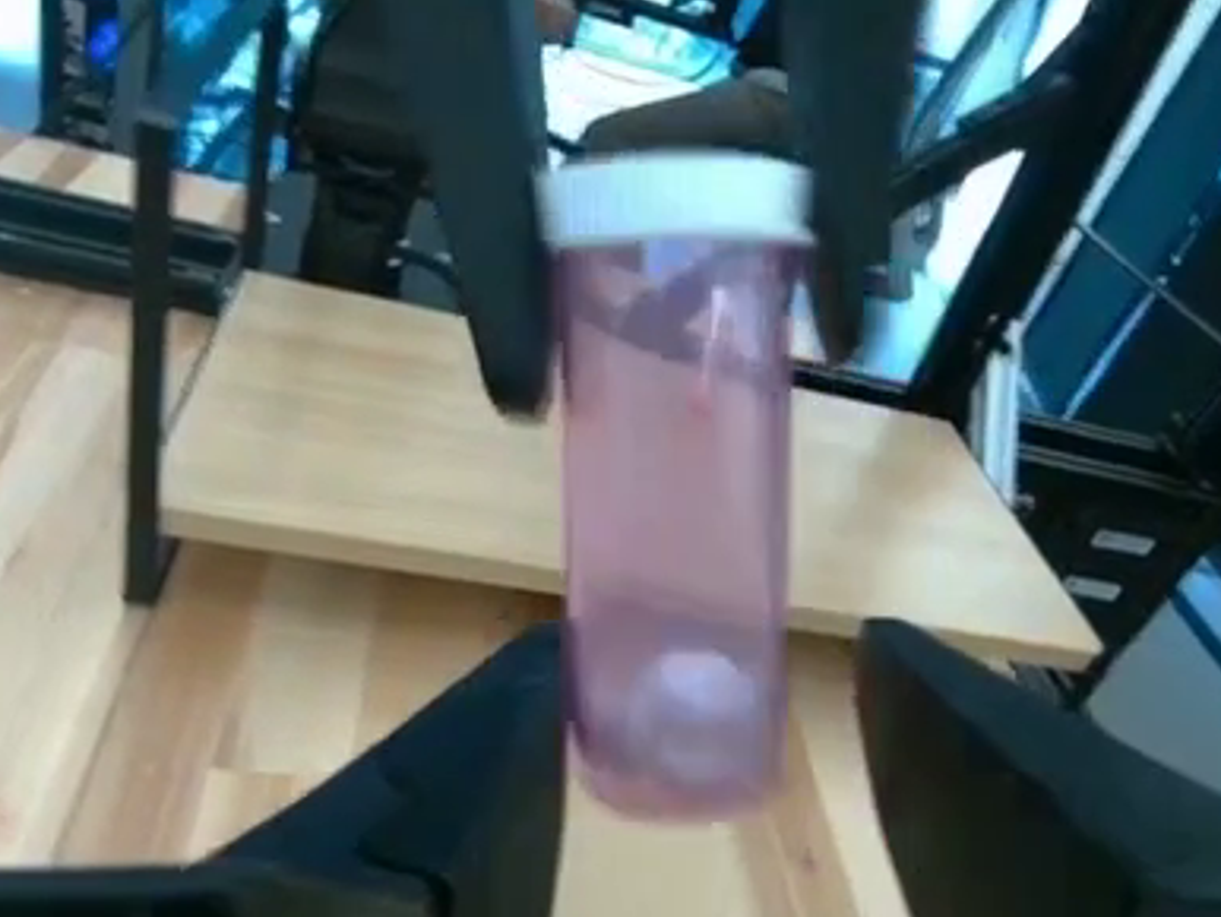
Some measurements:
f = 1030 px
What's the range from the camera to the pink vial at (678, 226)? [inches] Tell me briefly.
From the viewpoint of this photo, the pink vial at (678, 226) is 4 in away.

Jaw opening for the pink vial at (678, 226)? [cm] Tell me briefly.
The breadth of the pink vial at (678, 226) is about 2 cm.

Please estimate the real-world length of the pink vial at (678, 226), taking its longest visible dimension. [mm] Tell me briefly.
The real-world length of the pink vial at (678, 226) comes to approximately 65 mm.

